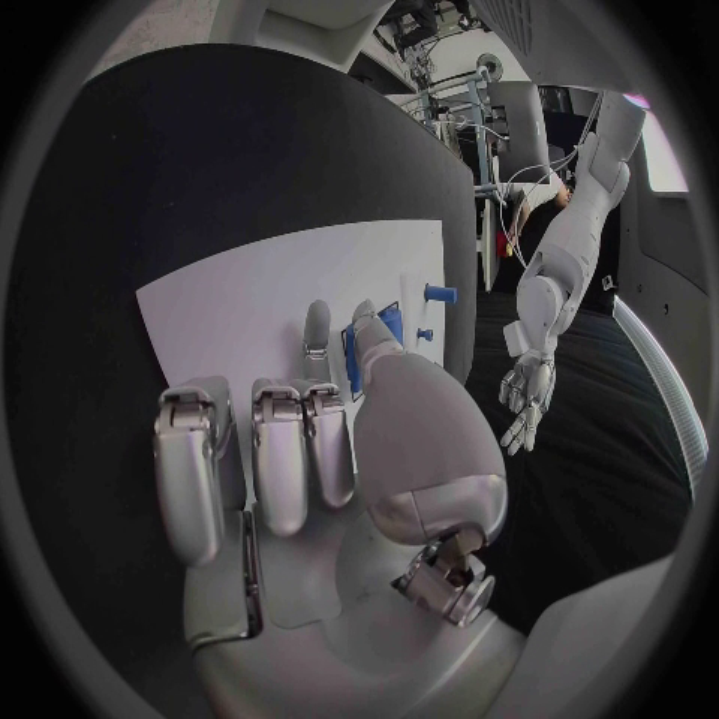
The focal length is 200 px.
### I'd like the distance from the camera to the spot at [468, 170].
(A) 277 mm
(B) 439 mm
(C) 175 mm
(B)

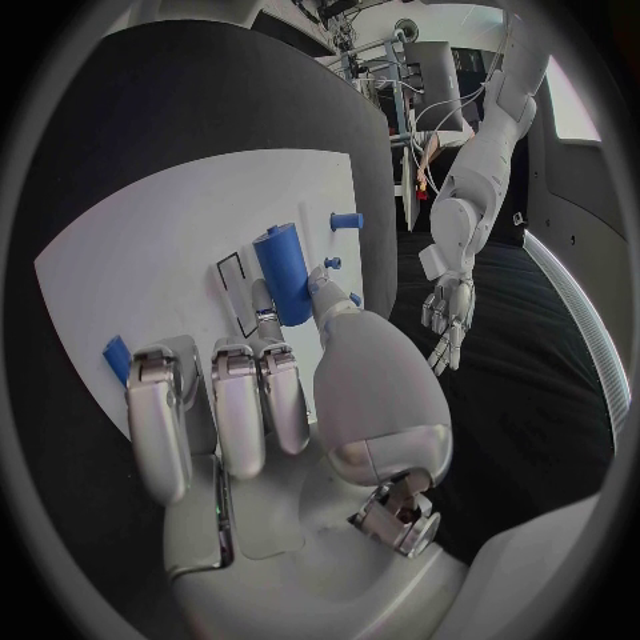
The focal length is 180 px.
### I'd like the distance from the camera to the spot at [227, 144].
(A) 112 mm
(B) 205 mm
(A)

